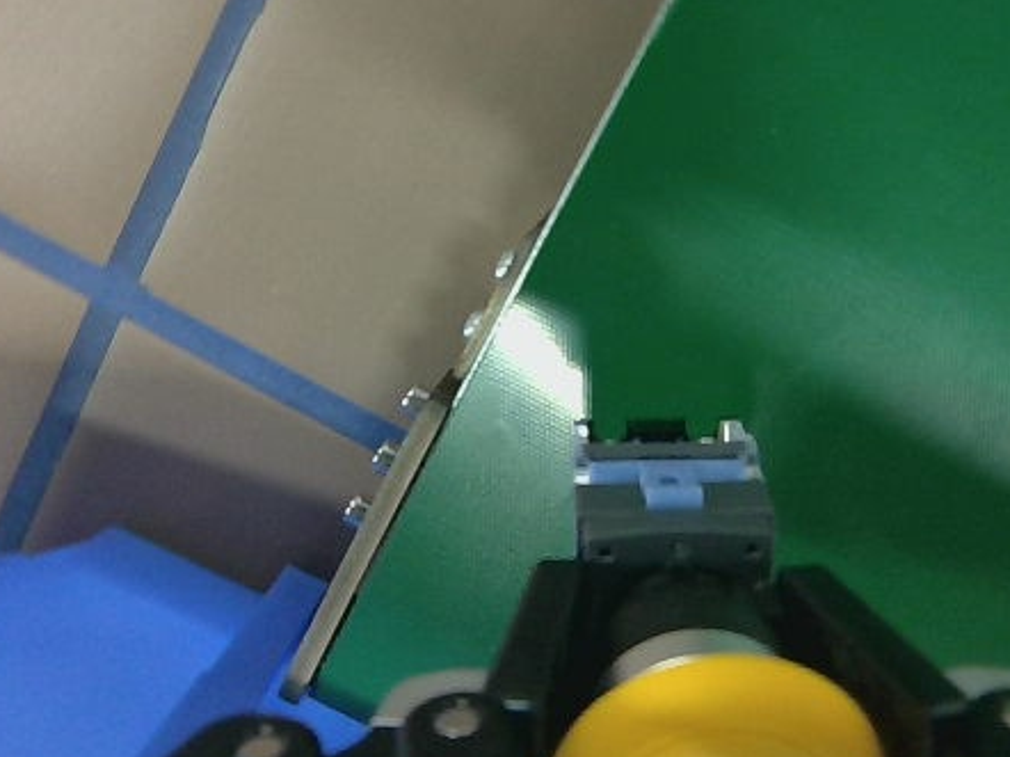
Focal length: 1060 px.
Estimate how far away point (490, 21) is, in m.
0.279
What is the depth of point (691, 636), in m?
0.127
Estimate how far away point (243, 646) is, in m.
0.264
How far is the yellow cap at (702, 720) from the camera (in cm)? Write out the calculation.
True size ≈ 3.2 cm
Endpoints: (579, 720), (867, 720)
Size in pixels = 867 − 579 = 288 px
Depth = focal length × true size ÷ size in pixels = 1060 × 3.2 ÷ 288 = 11.8 cm
